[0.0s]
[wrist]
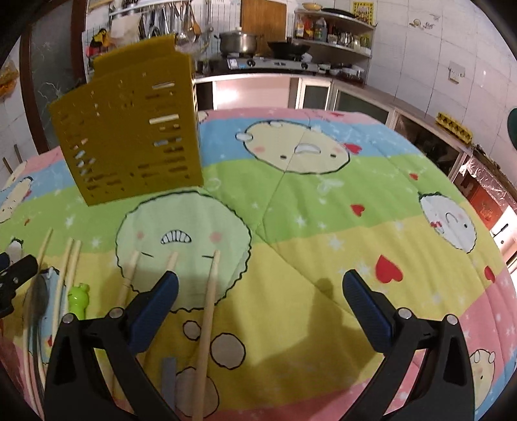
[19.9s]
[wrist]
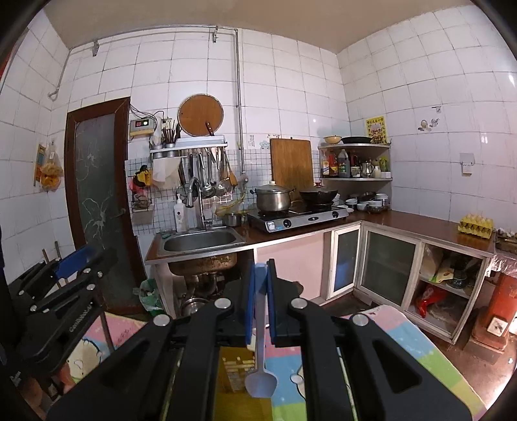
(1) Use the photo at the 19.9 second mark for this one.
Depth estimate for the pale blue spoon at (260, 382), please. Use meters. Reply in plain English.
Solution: Somewhere near 0.112 metres.
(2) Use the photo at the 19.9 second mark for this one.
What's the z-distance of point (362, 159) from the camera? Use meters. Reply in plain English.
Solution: Roughly 1.781 metres from the viewpoint.
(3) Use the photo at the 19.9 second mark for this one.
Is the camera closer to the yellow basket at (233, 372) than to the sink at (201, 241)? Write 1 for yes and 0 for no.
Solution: 1
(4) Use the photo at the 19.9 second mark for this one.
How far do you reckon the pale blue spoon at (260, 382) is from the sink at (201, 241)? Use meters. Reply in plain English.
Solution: Looks like 1.152 metres.
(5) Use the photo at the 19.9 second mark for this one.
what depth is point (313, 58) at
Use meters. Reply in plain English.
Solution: About 1.729 metres.
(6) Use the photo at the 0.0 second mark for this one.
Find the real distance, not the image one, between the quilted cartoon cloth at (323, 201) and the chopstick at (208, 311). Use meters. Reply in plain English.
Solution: My estimate is 0.133 metres.
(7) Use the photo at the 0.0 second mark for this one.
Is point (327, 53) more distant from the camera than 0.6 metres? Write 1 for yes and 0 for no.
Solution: 1
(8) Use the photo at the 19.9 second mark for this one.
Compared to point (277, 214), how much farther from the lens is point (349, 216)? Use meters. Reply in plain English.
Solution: Something like 0.204 metres.
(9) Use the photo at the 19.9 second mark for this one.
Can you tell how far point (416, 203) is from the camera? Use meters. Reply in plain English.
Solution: The camera is 1.420 metres from point (416, 203).
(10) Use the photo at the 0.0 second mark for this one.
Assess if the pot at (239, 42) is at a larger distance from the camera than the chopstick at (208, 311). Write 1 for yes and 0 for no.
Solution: 1
